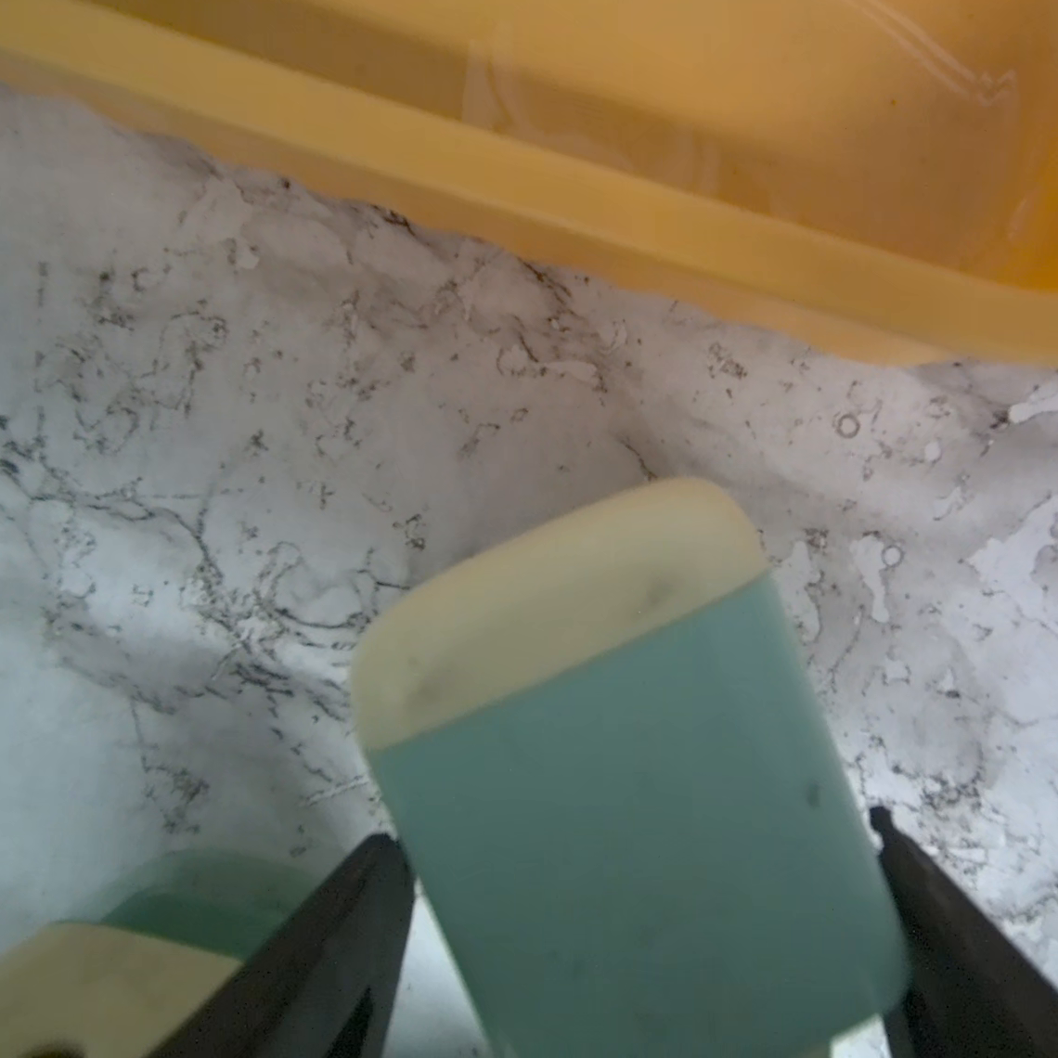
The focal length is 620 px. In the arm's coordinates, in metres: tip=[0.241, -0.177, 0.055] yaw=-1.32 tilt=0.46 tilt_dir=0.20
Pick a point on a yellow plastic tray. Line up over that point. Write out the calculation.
Yellow plastic tray: at (909, 150)
Where the gripper would land: (623, 864)
Gap right in the image ≈ 0.068 m
Gap up in the image ≈ 0.126 m
Image right, in the arm's axes = (cos(yaw), sin(yaw)) = (cos(-1.32), sin(-1.32)) = (0.248, -0.969)
Image up, in the arm's axes = (-sin(yaw), cos(yaw)) = (0.969, 0.248)
Move = gap right × image right + gap up × image up = 0.068 × (0.248, -0.969) + 0.126 × (0.969, 0.248) = (0.139, -0.035) m
New position = tip + move = (0.241, -0.177) + (0.139, -0.035) = (0.380, -0.212) m
Distance to move = √(0.139² + (-0.035)²) = 0.143 m
Lined up before the move (within 0.02 m)? 0.143 ≥ 0.02, so no
